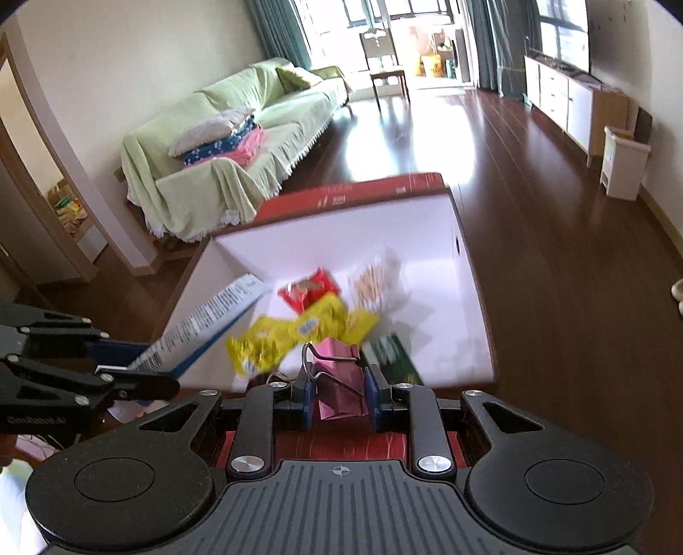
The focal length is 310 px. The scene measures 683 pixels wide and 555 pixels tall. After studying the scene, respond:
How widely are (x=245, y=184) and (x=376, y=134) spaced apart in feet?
5.238

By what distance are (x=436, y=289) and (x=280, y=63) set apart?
11.911 feet

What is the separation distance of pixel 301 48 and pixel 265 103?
1.188m

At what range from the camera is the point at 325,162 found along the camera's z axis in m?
2.353

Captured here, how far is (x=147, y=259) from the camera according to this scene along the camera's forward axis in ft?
6.114

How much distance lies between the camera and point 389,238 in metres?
0.412

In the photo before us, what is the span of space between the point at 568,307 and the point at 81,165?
2568mm

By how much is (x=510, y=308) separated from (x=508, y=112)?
95.87 inches

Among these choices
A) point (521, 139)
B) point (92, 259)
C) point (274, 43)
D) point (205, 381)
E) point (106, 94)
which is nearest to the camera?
point (205, 381)

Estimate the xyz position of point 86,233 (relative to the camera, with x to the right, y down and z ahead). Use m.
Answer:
(-2.504, -0.604, 2.361)

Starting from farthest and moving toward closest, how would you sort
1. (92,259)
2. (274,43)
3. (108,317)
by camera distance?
1. (274,43)
2. (92,259)
3. (108,317)

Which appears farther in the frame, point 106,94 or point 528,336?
point 106,94

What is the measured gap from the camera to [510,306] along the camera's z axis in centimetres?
112.6

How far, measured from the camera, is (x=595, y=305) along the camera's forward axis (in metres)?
0.997

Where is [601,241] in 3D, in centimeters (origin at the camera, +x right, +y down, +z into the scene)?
(130.2, -26.9, 118.6)

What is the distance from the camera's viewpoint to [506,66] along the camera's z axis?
7.921 feet

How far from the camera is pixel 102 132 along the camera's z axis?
136.7cm

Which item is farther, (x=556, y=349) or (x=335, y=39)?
(x=335, y=39)

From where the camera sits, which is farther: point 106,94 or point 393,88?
point 393,88

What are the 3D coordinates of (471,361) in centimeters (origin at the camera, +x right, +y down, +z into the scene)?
(14.2, 7.2, 32.2)

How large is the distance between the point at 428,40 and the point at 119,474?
5589mm

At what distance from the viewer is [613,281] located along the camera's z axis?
103.1cm

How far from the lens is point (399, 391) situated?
0.097 m
